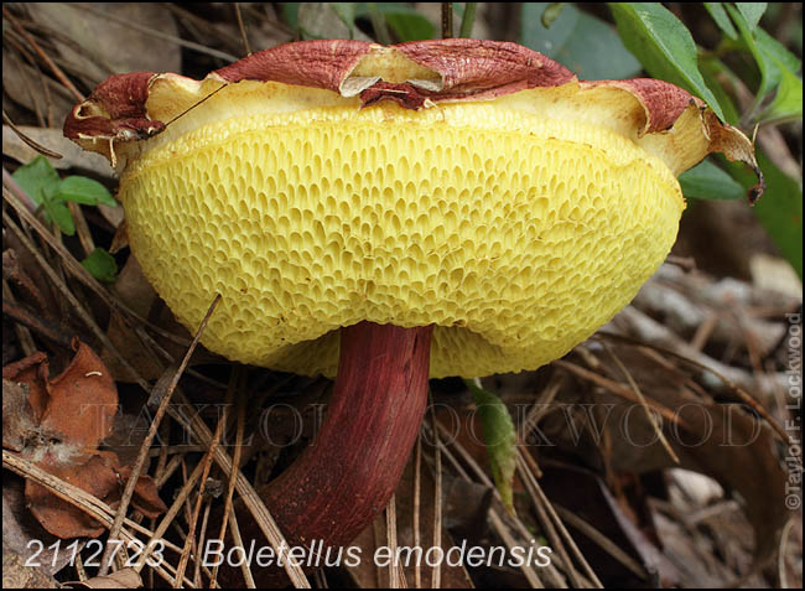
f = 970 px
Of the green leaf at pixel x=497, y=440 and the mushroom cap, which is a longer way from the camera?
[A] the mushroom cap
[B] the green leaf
[B] the green leaf

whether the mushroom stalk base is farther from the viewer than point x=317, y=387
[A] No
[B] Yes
[A] No

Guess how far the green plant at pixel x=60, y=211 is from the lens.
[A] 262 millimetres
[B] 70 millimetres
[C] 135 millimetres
[C] 135 millimetres

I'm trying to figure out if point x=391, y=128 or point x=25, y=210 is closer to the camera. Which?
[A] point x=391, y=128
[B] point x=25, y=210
[A] point x=391, y=128

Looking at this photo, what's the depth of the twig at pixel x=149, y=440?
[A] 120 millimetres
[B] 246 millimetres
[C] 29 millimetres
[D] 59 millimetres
[A] 120 millimetres

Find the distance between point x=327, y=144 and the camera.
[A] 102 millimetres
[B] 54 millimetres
[A] 102 millimetres

